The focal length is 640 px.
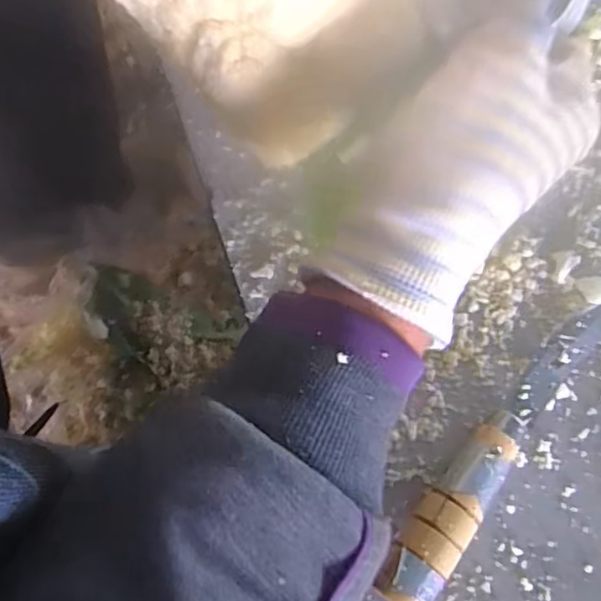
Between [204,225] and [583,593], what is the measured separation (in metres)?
0.453

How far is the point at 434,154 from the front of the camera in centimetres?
19.8

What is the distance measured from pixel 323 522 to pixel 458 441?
13.9cm

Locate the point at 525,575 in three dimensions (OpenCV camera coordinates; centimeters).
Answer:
(10.0, 12.2, 28.0)

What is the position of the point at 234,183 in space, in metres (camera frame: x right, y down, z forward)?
(-0.035, -0.061, 0.336)

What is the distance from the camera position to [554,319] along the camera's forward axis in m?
0.309

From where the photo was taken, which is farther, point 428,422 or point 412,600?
point 428,422

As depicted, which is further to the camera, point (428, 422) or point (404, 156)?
point (428, 422)

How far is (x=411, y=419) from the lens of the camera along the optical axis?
29.8 cm

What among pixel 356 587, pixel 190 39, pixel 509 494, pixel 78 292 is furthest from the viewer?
pixel 78 292

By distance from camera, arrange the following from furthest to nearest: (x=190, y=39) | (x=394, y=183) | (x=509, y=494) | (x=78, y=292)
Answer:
(x=78, y=292) > (x=509, y=494) > (x=190, y=39) > (x=394, y=183)

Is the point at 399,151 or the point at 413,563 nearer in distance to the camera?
the point at 399,151

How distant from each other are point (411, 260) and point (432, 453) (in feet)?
0.441

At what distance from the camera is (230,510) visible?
0.574 feet

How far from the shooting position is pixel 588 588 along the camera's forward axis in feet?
0.909

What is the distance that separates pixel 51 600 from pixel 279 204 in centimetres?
21.2

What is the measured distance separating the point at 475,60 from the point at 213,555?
0.162 m

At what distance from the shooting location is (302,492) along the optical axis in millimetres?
176

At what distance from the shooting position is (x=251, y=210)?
1.087ft

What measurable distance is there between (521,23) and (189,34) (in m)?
0.123

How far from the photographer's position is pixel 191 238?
61.3 cm

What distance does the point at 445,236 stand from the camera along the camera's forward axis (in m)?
0.194

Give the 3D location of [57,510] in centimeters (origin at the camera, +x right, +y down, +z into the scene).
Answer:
(-7.4, 6.4, 19.5)
